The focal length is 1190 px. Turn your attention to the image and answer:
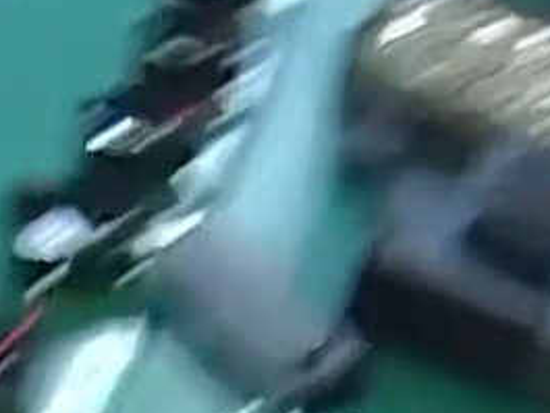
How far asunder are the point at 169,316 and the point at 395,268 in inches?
4.36

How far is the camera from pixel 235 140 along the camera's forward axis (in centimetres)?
64.2

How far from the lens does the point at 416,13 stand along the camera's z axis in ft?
2.19

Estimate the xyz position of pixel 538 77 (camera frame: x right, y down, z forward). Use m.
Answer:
(0.144, -0.071, 0.656)

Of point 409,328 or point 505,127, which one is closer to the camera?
point 409,328

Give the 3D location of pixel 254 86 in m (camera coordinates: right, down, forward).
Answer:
(-0.012, -0.069, 0.675)

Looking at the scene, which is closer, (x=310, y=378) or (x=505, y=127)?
(x=310, y=378)

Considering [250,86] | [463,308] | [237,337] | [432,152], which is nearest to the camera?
[463,308]

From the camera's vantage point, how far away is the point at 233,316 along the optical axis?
1.803 feet

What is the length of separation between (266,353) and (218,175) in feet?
0.39

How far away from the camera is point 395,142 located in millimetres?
612

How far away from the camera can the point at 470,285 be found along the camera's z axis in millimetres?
498

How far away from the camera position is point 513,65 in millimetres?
657

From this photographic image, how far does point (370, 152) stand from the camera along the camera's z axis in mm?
612

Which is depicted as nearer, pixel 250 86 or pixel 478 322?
pixel 478 322

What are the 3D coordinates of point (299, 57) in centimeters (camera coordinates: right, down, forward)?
(1.4, -8.6, 68.3)

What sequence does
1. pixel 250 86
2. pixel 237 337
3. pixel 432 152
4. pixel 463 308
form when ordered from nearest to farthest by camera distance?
pixel 463 308 → pixel 237 337 → pixel 432 152 → pixel 250 86

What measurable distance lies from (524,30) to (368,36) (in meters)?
0.09

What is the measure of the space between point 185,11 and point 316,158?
138 mm

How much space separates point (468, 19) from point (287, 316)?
21.5 cm

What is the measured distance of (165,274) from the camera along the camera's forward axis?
0.55 meters

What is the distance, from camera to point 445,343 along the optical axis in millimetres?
513

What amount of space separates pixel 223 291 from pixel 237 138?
4.51 inches
